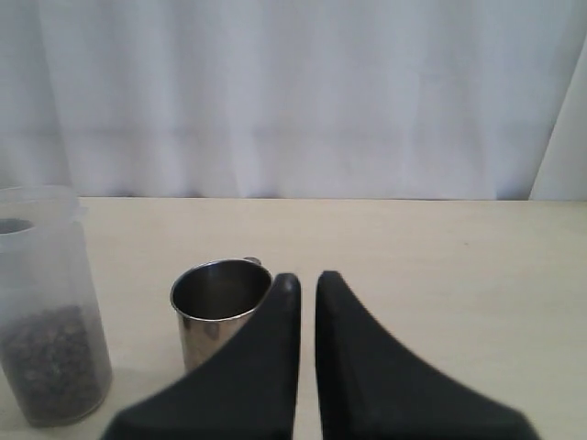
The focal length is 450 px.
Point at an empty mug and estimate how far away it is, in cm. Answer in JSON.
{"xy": [212, 301], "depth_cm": 40.9}
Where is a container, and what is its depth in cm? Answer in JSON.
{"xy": [47, 312], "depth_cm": 31.5}
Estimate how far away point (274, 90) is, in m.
0.69
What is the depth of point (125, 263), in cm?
58.2
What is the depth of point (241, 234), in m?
0.65
